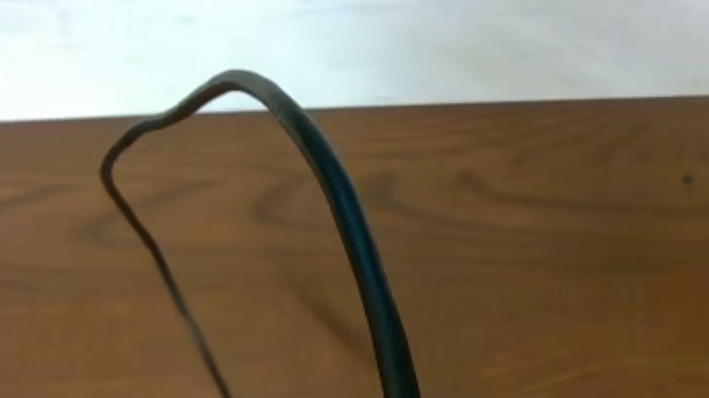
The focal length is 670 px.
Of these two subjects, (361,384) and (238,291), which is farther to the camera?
(238,291)

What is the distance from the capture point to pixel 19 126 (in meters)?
0.592

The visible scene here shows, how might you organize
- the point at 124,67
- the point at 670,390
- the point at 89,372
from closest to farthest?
the point at 670,390 → the point at 89,372 → the point at 124,67

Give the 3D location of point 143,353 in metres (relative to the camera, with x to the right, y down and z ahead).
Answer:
(-0.154, 0.114, 0.495)

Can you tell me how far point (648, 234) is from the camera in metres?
0.514

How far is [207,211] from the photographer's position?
546 mm

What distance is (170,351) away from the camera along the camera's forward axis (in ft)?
1.622

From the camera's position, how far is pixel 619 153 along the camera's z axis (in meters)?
0.549

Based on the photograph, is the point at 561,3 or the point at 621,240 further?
the point at 621,240

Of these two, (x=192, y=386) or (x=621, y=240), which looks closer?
(x=192, y=386)

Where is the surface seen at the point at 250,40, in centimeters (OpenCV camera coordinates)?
(-7.5, -11.5, 50.8)

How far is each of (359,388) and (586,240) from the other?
21.1 cm

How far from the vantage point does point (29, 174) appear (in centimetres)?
57.0

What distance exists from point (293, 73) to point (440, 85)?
0.390ft

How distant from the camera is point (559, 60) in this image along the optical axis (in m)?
0.528

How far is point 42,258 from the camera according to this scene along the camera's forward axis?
53.5 centimetres

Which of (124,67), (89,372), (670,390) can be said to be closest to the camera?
(670,390)

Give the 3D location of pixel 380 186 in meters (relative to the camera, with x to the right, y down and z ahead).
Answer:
(0.022, -0.009, 0.547)

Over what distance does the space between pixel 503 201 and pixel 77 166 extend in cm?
35.1

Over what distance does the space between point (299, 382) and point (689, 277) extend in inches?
12.11

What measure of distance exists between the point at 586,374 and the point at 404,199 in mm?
194

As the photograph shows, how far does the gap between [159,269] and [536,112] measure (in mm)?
335

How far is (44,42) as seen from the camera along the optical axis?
0.507 metres
